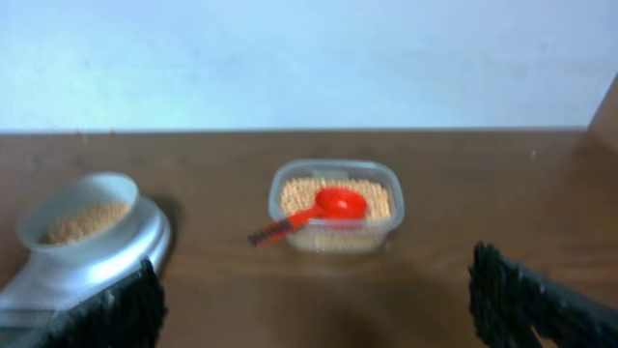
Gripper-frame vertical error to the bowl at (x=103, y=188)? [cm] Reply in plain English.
The gripper's vertical error to the bowl at (x=103, y=188), expressed in its own frame, is 11.3 cm down.

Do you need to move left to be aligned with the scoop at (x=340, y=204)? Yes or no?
no

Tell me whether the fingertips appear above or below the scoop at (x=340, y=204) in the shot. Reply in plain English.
The fingertips appear below the scoop at (x=340, y=204) in the shot.

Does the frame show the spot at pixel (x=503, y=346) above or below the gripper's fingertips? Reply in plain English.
In the frame, the spot at pixel (x=503, y=346) is below the gripper's fingertips.

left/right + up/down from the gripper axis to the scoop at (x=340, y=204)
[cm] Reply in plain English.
The alignment correction needed for the scoop at (x=340, y=204) in the gripper's frame is 3.9 cm right and 11.8 cm down.

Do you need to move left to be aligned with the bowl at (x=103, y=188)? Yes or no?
yes

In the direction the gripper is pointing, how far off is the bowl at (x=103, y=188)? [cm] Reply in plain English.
The axial distance from the jaws to the bowl at (x=103, y=188) is 28.1 cm.

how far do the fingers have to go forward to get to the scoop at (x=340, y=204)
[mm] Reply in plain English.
Depth-wise, along the approach, the scoop at (x=340, y=204) lies in front of the fingers by 252 mm.

